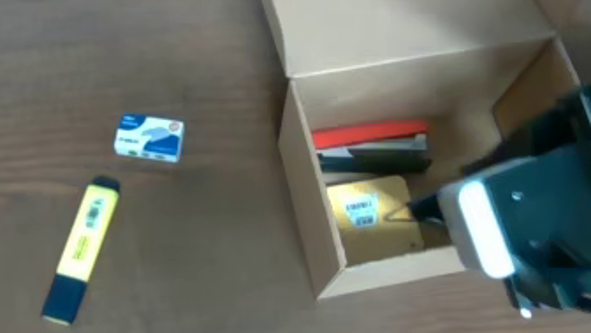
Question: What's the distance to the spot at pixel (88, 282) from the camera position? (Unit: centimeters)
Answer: ~41.5 centimeters.

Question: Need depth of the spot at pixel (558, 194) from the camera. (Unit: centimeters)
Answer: ~23.7 centimeters.

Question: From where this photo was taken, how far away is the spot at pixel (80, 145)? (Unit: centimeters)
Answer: ~46.1 centimeters.

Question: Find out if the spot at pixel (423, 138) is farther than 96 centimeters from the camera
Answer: Nope.

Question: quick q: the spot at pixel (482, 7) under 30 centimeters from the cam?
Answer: Nope.

